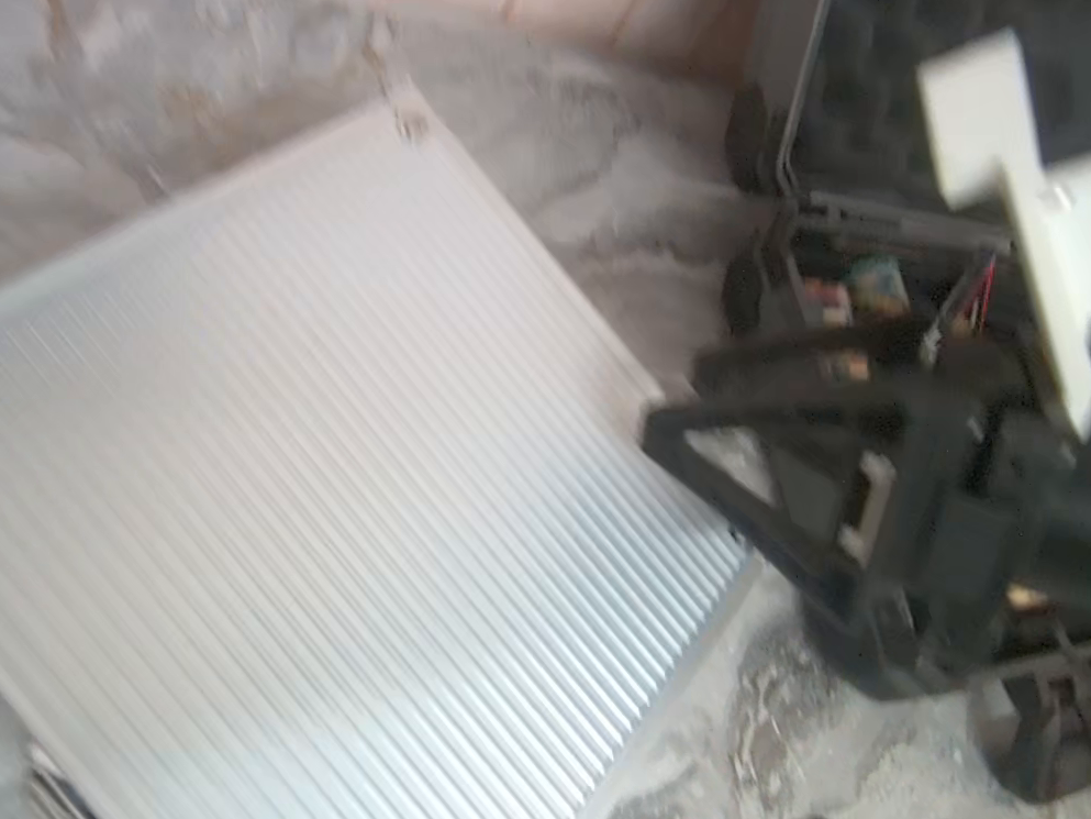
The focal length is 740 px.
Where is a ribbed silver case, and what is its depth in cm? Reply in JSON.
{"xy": [254, 483], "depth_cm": 19.5}
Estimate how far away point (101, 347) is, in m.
0.19
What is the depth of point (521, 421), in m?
0.23
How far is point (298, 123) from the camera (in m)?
0.32
